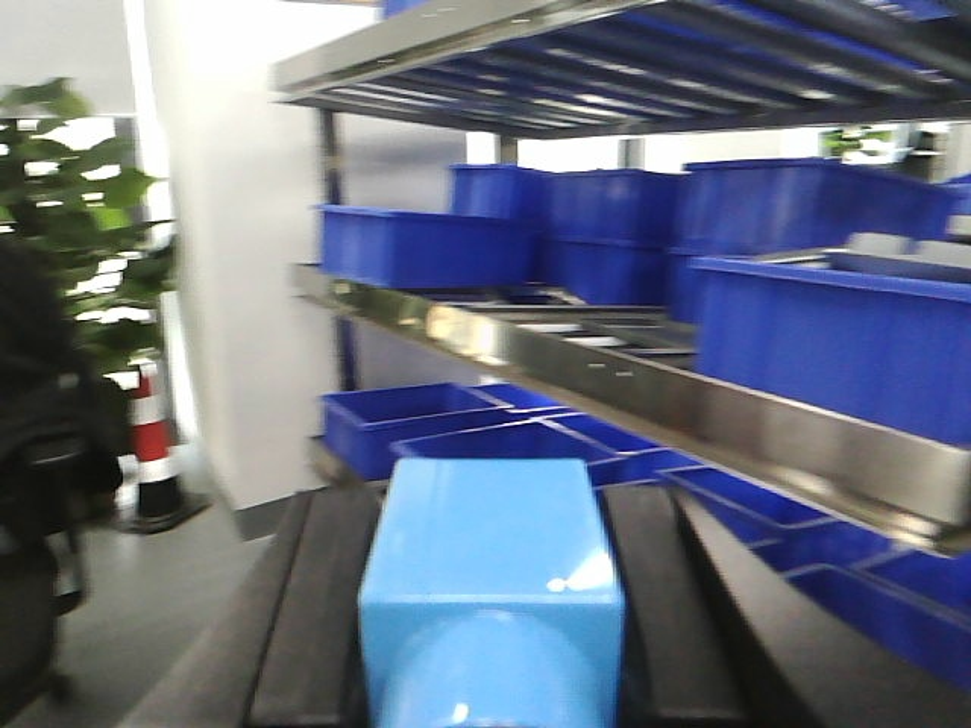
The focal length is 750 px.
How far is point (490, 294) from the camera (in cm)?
206.8
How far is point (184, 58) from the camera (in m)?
2.26
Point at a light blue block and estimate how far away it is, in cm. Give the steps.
Location: (493, 598)
Endpoints: (360, 593), (621, 593)
Size in pixels = 621 - 360 = 261 px
True size ≈ 2.8 cm
Distance = focal length · true size / size in pixels = 750 · 2.8 / 261 = 8.0 cm
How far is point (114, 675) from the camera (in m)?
1.97
